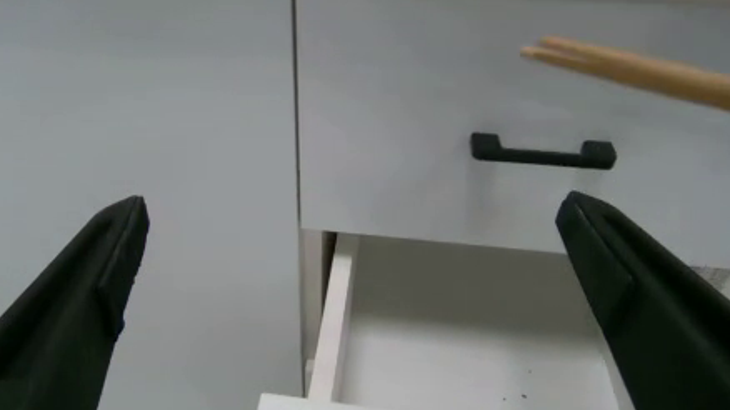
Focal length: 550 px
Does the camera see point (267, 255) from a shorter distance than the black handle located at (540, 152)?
no
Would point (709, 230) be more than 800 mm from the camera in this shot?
no
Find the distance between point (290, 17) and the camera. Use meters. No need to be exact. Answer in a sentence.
The camera sees point (290, 17) at a depth of 0.38 m.
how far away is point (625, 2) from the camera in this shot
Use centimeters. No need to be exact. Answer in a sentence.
Point (625, 2) is at a depth of 36 cm.
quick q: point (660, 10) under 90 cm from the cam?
yes
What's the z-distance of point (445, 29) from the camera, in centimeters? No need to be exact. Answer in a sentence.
Point (445, 29) appears at a camera distance of 38 cm.
